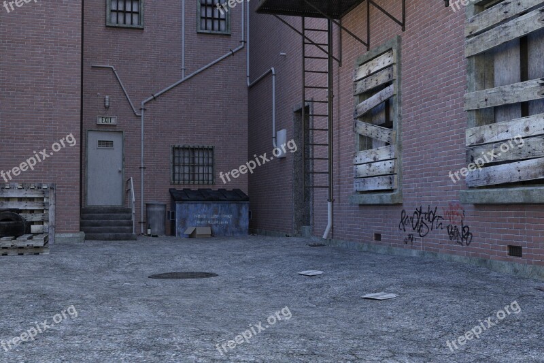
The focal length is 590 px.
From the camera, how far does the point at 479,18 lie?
25.7ft

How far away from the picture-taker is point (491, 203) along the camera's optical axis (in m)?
7.62

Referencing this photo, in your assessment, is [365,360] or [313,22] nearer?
[365,360]

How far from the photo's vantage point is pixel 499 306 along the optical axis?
552 cm

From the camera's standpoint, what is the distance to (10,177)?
13805 millimetres

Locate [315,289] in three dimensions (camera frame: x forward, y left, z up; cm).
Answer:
(727, -54, -132)

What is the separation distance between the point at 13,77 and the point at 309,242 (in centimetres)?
788

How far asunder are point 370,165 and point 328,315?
17.9ft

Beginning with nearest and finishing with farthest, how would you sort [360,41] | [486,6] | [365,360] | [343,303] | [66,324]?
[365,360]
[66,324]
[343,303]
[486,6]
[360,41]

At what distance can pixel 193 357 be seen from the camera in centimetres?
405

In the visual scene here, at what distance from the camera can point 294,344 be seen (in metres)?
4.52

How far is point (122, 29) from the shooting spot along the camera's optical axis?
18.4 meters

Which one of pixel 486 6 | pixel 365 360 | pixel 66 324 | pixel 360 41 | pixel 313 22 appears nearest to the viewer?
pixel 365 360

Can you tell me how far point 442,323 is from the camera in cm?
520

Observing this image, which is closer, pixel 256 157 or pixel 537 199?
pixel 537 199

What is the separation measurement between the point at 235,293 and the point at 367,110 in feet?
17.0

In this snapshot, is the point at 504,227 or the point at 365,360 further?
the point at 504,227

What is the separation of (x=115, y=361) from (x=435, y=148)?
6.35m

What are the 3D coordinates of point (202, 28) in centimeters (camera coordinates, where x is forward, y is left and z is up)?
(1914, 224, 494)

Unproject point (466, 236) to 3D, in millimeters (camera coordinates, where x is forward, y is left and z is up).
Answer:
(8141, -2686, -759)

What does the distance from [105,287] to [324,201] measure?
664cm

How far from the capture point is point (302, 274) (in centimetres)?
829

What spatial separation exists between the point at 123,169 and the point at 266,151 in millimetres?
4466
